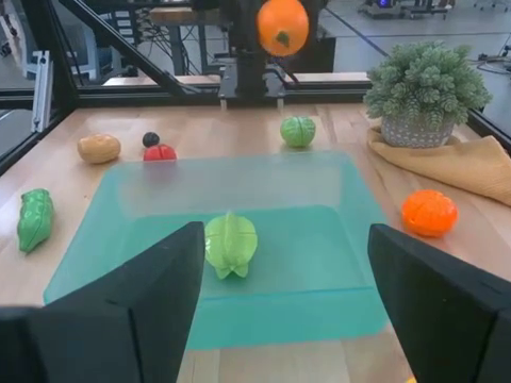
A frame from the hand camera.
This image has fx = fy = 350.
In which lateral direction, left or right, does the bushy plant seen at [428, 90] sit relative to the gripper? Right
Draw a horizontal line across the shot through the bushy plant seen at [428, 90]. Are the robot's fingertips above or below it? Below
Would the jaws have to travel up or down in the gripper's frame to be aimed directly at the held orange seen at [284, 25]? Up
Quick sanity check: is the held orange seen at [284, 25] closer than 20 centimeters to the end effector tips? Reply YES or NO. NO
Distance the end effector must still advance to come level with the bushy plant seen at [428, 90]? Approximately 32.6 centimeters
